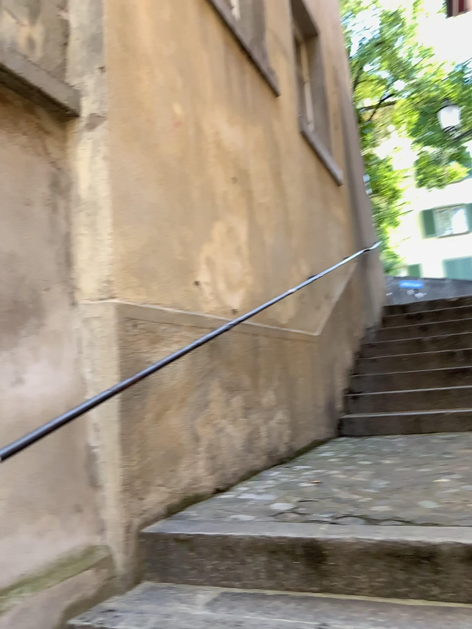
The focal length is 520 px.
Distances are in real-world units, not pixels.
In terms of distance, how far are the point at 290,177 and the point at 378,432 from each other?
198cm

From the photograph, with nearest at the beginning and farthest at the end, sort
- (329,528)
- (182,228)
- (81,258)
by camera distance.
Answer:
(329,528), (81,258), (182,228)

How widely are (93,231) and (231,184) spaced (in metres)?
1.21

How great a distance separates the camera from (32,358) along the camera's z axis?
62.8 inches

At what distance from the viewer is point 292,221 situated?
3.86 metres

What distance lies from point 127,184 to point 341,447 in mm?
1969

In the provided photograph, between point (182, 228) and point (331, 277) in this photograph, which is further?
point (331, 277)

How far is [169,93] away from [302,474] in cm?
183

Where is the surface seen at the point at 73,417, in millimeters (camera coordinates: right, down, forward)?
(-434, 279, 1396)

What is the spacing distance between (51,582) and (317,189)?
394 cm

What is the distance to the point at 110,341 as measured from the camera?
177cm

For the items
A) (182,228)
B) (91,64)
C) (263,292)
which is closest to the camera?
(91,64)

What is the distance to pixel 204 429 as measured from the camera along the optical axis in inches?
85.3

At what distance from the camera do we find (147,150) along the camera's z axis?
84.4 inches

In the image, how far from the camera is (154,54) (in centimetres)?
231

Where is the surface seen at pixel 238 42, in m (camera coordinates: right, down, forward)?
(0.01, -1.75, 3.38)

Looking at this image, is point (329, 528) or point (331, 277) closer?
point (329, 528)

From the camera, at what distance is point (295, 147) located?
4.21 m

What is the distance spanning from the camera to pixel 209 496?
2.11m

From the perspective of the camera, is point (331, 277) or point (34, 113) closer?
point (34, 113)

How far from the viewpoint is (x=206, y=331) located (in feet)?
7.56

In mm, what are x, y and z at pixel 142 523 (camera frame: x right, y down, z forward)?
(-309, 691, 1721)

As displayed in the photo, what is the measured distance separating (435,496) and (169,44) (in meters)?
2.22
